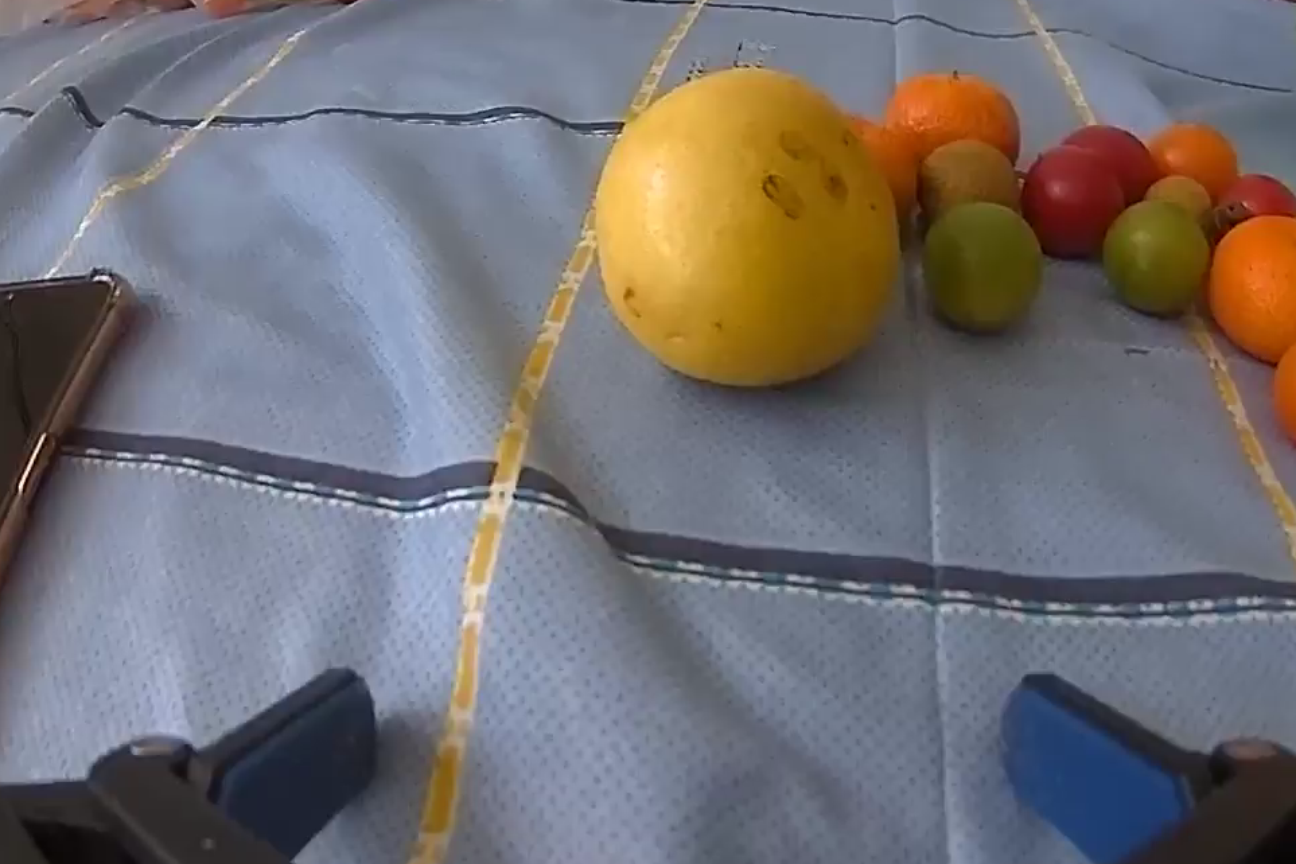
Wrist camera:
Input: Keeping the small orange at <1279, 277> visible while masking the large yellow citrus fruit at <747, 234>, from which side of the image should a card slide in: right or left?
Output: left
Input: A speaker who always confuses left and right asks for 'the left one' of the large yellow citrus fruit at <747, 234> and the small orange at <1279, 277> in this picture. Which do they actually want, the small orange at <1279, 277> or the large yellow citrus fruit at <747, 234>?
Output: the small orange
